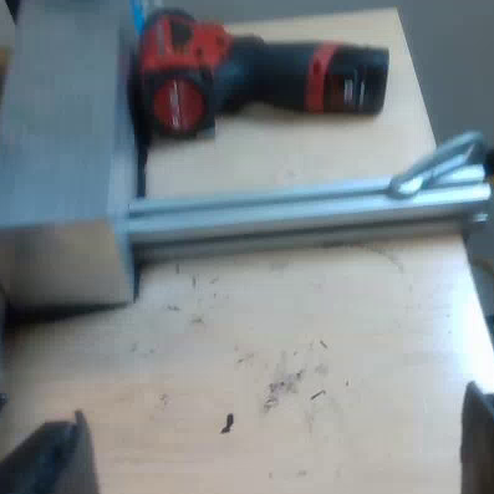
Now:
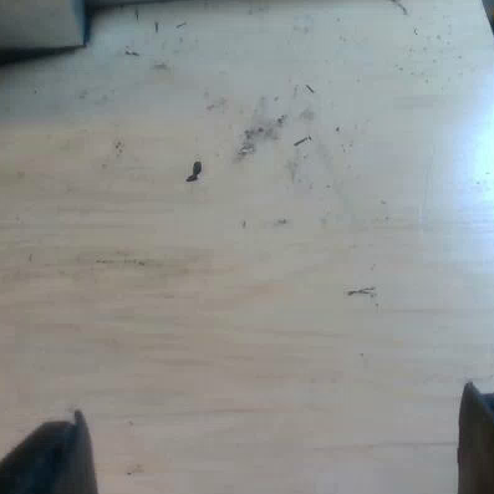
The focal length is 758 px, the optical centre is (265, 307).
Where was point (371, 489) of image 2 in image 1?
out of view
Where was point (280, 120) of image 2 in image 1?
[299, 374]
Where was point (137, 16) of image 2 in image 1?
[178, 272]
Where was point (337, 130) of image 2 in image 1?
[347, 383]
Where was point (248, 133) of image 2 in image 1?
[272, 387]
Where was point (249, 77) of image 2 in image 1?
[272, 331]
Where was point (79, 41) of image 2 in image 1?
[129, 298]
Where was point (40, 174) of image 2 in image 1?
[98, 424]
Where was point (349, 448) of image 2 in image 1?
out of view
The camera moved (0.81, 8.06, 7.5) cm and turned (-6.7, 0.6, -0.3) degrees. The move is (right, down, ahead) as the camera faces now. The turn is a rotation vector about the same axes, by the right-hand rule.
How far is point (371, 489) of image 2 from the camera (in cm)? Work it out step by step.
In image 1: out of view, so can't triangulate
Estimated depth ≈ 28.0 cm
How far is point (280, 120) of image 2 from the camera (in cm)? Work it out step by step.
In image 1: (299, 374)
Lens distortion: small
Without the rotation = (299, 374) rotated by (6.7, -0.6, 0.3) degrees = (291, 285)
Disparity in y = 285 − 120 = 165 px
Pixels from centre = 285 − 307 = -22 px
Depth = (focal length × move down − pixels from centre × move ahead) ÷ disparity = (758 × 8.06 − (-22) × 7.5) ÷ 165 = (6109.48 − (-165)) ÷ 165 = 6274.48 ÷ 165 = 38.0 cm
